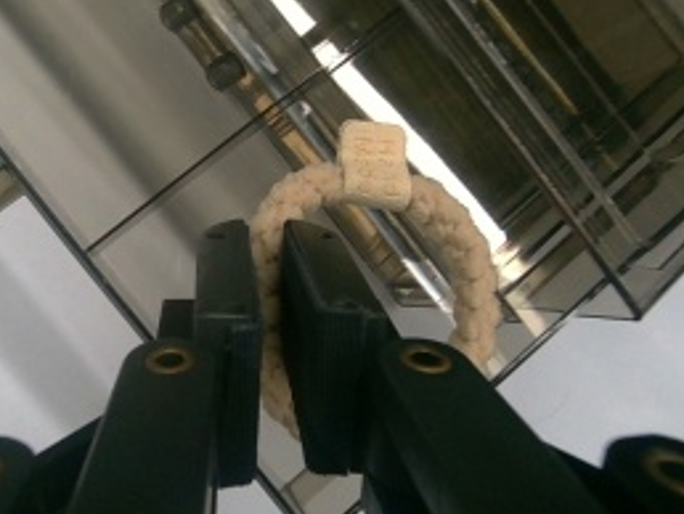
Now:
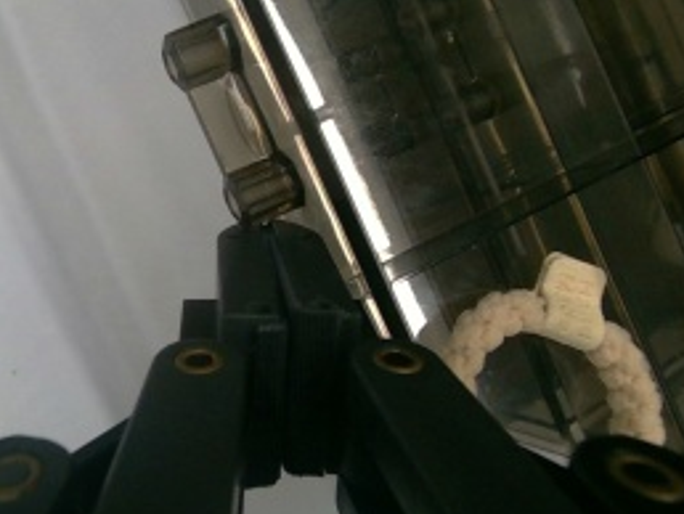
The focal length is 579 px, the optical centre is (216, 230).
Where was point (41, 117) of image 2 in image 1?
out of view
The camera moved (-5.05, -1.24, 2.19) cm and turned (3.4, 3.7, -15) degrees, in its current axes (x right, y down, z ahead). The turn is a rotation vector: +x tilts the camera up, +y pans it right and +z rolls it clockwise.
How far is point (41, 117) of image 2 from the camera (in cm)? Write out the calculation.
Match in image 1: out of view, so can't triangulate
Depth ~ 16.8 cm
